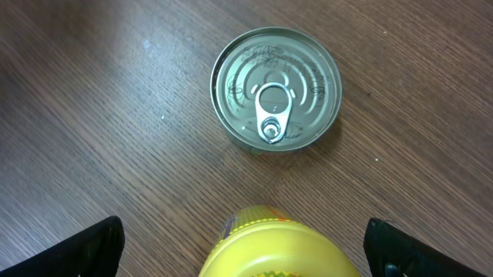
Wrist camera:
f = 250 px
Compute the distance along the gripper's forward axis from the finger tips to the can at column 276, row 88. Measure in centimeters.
Around 7.2 centimeters to go.
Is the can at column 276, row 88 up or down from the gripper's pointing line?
It's up.
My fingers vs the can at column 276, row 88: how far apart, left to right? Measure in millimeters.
18 millimeters right, roughly.
